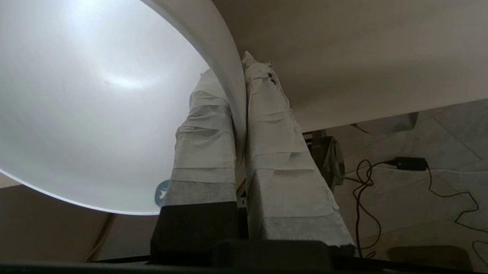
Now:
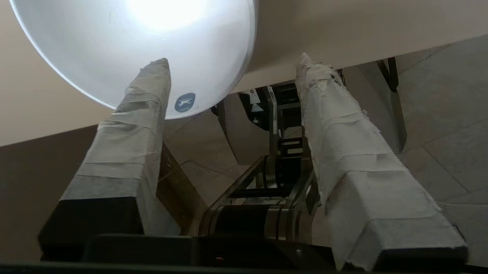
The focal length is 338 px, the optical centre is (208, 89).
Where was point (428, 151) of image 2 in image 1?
[439, 121]
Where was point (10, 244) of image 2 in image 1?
[25, 249]
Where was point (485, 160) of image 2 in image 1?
out of view
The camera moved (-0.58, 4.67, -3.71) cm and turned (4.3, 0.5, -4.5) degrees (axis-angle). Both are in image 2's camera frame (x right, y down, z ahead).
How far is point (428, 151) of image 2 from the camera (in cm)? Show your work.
Match in image 1: (439, 121)
Lens distortion: small
Without the rotation = (439, 121) rotated by (-4.3, -0.5, 4.5) degrees = (433, 165)
Shift in y = 165 − 151 = 14 px
Pixels from centre = 165 − 89 = 76 px
Depth = (focal length × move down − pixels from centre × move ahead) ÷ shift = (338 × 4.67 − 76 × (-3.71)) ÷ 14 = (1578.46 − (-281.96)) ÷ 14 = 1860.42 ÷ 14 = 132.9 cm
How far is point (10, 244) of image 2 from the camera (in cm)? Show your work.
Match in image 1: (25, 249)
Lens distortion: small
Without the rotation = (25, 249) rotated by (-4.3, -0.5, 4.5) degrees = (1, 266)
Shift in y = 266 − 244 = 22 px
Pixels from centre = 266 − 89 = 177 px
Depth = (focal length × move down − pixels from centre × move ahead) ÷ shift = (338 × 4.67 − 177 × (-3.71)) ÷ 22 = (1578.46 − (-656.67)) ÷ 22 = 2235.13 ÷ 22 = 101.6 cm
